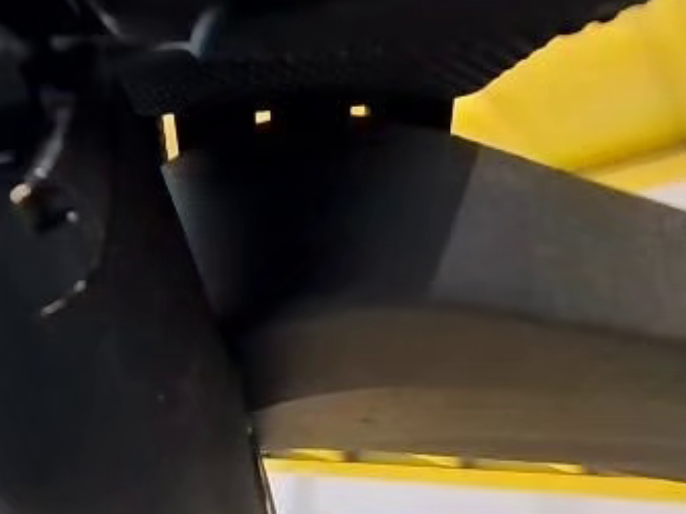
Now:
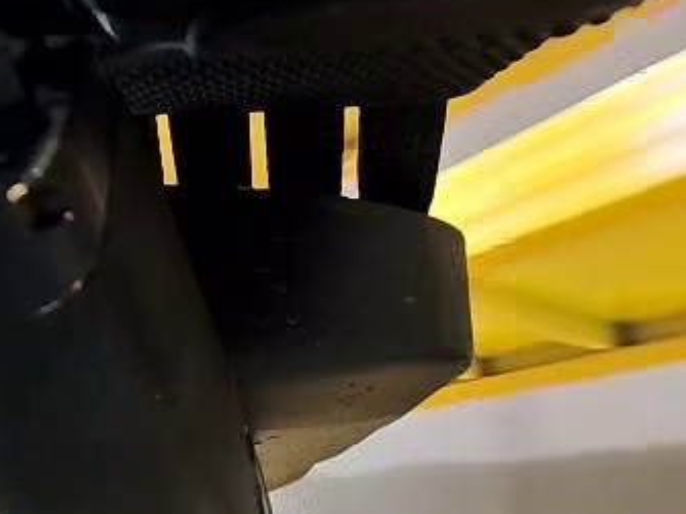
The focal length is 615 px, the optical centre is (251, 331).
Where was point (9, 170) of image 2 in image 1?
on the gripper
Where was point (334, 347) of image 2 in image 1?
moved
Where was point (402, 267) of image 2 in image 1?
moved
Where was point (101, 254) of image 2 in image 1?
on the gripper
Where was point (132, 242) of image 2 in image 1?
on the gripper
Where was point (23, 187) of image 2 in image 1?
on the gripper
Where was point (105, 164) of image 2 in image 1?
on the gripper
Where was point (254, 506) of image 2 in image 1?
on the gripper
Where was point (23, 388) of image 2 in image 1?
on the gripper
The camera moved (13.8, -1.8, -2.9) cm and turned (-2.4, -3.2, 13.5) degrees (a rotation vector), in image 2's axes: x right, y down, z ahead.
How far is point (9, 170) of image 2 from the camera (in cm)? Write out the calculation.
Same point in image 1: it moves with the camera, so can't triangulate
Depth ~ 5.6 cm
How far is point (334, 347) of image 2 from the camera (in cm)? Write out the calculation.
Same point in image 1: it moved, so can't triangulate
Depth ~ 9.2 cm
